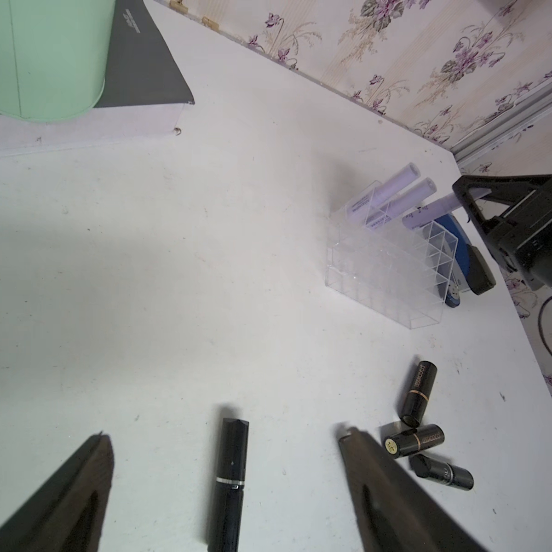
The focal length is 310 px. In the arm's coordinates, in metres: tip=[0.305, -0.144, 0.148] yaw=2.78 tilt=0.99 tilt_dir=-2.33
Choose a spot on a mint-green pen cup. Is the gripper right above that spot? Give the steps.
Mint-green pen cup: at (20, 54)
Going straight down, the gripper lands at: (124, 429)
Gap right in the image ≈ -0.097 m
Gap up in the image ≈ 0.175 m
Image right, in the arm's axes = (cos(yaw), sin(yaw)) = (cos(2.78), sin(2.78)) = (-0.935, 0.354)
Image up, in the arm's axes = (-sin(yaw), cos(yaw)) = (-0.354, -0.935)
Move = gap right × image right + gap up × image up = -0.097 × (-0.935, 0.354) + 0.175 × (-0.354, -0.935) = (0.029, -0.198) m
Target = tip + move = (0.305, -0.144) + (0.029, -0.198) = (0.334, -0.342) m
Length of the move = √(0.029² + (-0.198)²) = 0.200 m
Lined up (within 0.02 m)? 0.200 ≥ 0.02, so no
